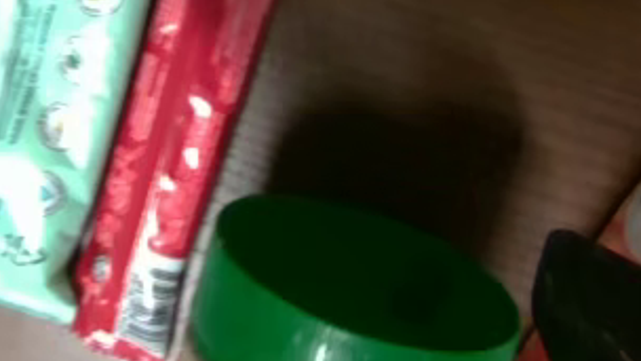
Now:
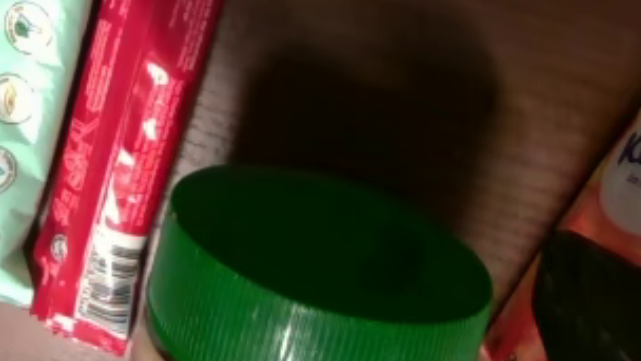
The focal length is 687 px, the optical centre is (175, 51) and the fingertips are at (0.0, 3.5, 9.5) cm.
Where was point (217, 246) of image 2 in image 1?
[260, 272]
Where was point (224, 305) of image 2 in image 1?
[267, 327]
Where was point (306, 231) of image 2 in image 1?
[342, 259]
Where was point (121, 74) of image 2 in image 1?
[165, 106]
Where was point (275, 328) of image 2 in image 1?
[316, 351]
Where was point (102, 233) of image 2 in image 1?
[143, 255]
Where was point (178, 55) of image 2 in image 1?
[220, 89]
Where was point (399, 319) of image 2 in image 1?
[431, 347]
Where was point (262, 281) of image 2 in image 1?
[304, 307]
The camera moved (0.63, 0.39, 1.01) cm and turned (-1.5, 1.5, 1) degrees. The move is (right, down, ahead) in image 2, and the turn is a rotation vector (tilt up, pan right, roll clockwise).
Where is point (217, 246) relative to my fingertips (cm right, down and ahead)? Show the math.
Same point in image 1: (260, 272)
Lens distortion: small
With the camera's turn undone = (260, 272) rotated by (1.5, -1.5, -1) degrees = (245, 250)
Disparity in x = 245 - 217 = 28 px
Pixels from centre = 245 - 175 = 70 px
Depth = (focal length · move right - pixels from centre · move ahead) / disparity = (687 · 0.63 - 70 · 1.01) / 28 = (432.81 - 70.7) / 28 = 362.11 / 28 = 12.9 cm
Right of the camera = (x - centre x) · depth / focal length = (217 - 175) · 12.9 / 687 = 0.8 cm
Down from the camera = (y - centre y) · depth / focal length = (246 - 51) · 12.9 / 687 = 3.7 cm
Offset = (right, down, depth) - fingertips = (0.8, 3.7, 12.9) - (0.0, 3.5, 9.5) = (0.8, 0.2, 3.4) cm
Would closing now pinch that exact spot? no
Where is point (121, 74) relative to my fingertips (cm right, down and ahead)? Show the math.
Same point in image 1: (165, 106)
Lens distortion: small
With the camera's turn undone = (165, 106) rotated by (1.5, -1.5, -1) degrees = (148, 88)
Disparity in x = 148 - 121 = 27 px
Pixels from centre = 148 - 175 = -27 px
Depth = (focal length · move right - pixels from centre · move ahead) / disparity = (687 · 0.63 - (-27) · 1.01) / 27 = (432.81 - (-27.27)) / 27 = 460.08 / 27 = 17.0 cm
Right of the camera = (x - centre x) · depth / focal length = (121 - 175) · 17.0 / 687 = -1.3 cm
Down from the camera = (y - centre y) · depth / focal length = (74 - 51) · 17.0 / 687 = 0.6 cm
Offset = (right, down, depth) - fingertips = (-1.3, 0.6, 17.0) - (0.0, 3.5, 9.5) = (-1.3, -2.9, 7.5) cm
Would closing now pinch that exact spot? no
